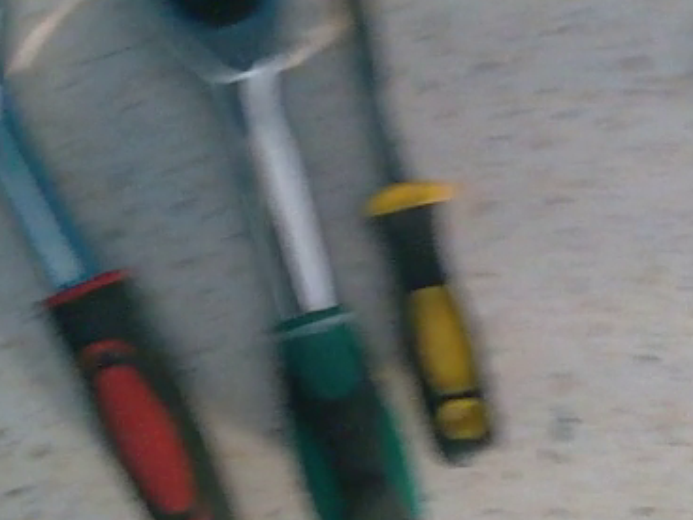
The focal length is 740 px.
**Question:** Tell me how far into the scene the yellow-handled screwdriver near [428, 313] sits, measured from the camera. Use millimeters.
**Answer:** That's 150 millimeters.

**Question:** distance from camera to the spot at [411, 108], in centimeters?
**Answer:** Estimated at 16.3 centimeters.

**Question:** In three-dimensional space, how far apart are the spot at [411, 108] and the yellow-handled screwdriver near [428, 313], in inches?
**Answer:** It's about 1.8 inches.

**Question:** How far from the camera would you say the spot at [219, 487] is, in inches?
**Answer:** That's 5.8 inches.

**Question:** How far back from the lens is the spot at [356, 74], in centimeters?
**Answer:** The camera is 16.1 centimeters from the spot at [356, 74].

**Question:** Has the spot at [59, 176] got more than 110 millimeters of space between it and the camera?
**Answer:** yes

